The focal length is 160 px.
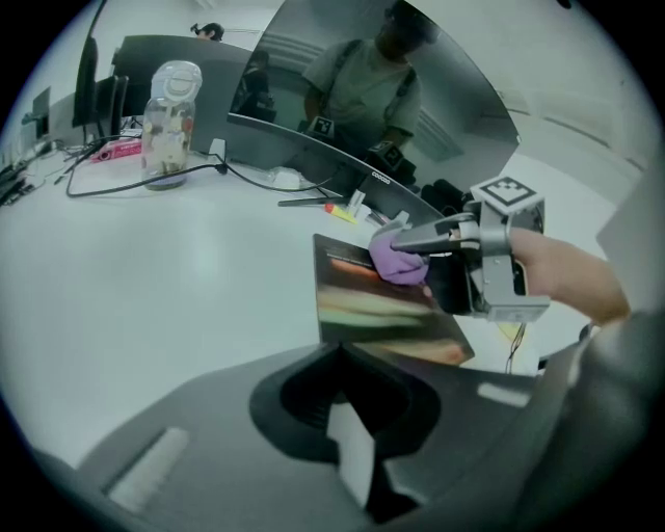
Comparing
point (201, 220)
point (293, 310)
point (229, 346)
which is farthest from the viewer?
point (201, 220)

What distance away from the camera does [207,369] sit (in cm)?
6.8

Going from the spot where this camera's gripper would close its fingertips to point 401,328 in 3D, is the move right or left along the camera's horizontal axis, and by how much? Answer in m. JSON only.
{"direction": "right", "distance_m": 0.064}

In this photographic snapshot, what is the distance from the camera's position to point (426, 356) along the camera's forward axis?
140mm

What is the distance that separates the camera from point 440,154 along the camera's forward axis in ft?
8.108

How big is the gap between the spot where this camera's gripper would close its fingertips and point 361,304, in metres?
0.054

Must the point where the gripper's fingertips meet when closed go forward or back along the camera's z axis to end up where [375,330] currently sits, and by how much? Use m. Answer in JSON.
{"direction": "forward", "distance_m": 0.031}

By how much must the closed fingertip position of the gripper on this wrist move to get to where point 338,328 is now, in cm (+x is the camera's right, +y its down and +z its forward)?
(-0.6, 0.0, 1.7)

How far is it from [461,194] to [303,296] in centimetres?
194.3

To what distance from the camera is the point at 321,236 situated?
0.752ft

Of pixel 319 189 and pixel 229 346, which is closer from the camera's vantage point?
pixel 229 346

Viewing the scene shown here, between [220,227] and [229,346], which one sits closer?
[229,346]

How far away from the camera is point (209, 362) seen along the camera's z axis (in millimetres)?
71

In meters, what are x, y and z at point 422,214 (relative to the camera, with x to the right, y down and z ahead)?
(0.286, -0.169, 0.467)

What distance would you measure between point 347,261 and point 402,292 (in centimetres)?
9.0

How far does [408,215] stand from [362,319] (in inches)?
17.45

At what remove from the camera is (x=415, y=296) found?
8.52 inches

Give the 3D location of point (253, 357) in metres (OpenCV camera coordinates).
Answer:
(-0.053, 0.060, 0.086)

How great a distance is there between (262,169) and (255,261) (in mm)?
329

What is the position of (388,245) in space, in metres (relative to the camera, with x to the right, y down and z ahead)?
(0.072, -0.028, 0.210)

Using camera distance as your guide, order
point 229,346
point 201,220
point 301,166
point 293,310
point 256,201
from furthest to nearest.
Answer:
point 301,166 → point 256,201 → point 201,220 → point 293,310 → point 229,346

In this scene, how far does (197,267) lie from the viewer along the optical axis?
0.363ft

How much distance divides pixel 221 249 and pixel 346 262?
146 mm

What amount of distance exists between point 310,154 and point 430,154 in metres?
3.659

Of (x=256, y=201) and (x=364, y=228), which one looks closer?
(x=256, y=201)

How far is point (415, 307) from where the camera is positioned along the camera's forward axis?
0.197m

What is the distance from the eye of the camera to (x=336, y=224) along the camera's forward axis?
28.9cm
